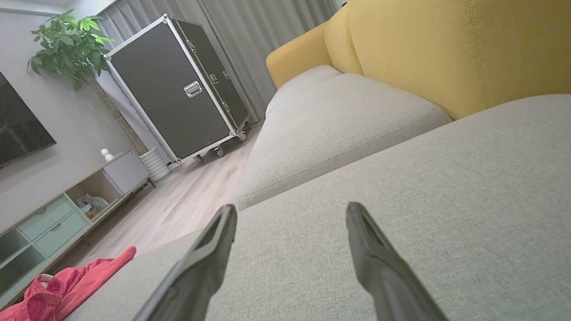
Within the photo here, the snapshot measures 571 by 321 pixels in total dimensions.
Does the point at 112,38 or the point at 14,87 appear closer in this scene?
the point at 14,87

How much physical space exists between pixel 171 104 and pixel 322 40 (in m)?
1.556

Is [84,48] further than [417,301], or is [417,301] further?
[84,48]

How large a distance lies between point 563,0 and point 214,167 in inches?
97.63

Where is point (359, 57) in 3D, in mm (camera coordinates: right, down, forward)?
(400, -557, 1528)

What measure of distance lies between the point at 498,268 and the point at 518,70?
491mm

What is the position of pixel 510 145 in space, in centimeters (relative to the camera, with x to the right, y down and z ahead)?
(26.2, -1.8, 30.9)

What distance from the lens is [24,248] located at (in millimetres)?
1673

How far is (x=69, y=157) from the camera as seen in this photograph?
2643mm

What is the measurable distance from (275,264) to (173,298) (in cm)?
24.2

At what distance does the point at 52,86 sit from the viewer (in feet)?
9.207

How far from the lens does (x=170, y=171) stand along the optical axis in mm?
3468

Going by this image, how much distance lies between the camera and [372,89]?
0.940 meters

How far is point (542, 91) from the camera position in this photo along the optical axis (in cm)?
51.2

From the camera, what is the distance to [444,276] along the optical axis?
0.649ft

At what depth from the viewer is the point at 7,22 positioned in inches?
104.13

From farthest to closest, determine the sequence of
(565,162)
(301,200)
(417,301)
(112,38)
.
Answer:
(112,38) → (301,200) → (565,162) → (417,301)

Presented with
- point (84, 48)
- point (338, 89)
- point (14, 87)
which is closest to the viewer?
point (338, 89)

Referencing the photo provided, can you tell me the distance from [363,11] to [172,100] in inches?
81.90

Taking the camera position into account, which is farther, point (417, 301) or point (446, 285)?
point (446, 285)

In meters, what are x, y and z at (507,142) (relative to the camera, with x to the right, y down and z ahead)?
(0.264, -0.022, 0.317)

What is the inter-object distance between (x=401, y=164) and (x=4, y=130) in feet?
9.773

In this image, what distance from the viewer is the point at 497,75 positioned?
520 millimetres
